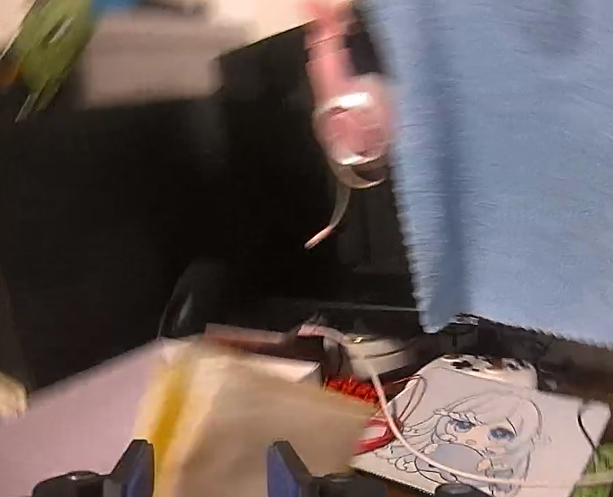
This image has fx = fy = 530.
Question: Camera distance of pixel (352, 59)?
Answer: Maybe 50.4 cm.

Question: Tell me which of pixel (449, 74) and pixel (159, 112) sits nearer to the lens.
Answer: It's pixel (449, 74).

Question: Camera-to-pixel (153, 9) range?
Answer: It's roughly 71.3 cm from the lens.

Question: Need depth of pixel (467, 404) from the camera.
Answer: Depth: 47.9 cm.

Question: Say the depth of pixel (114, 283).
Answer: About 59.6 cm from the camera.

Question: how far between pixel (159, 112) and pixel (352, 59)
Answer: Estimated: 27.5 cm.

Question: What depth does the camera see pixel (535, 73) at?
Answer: Around 43.7 cm.

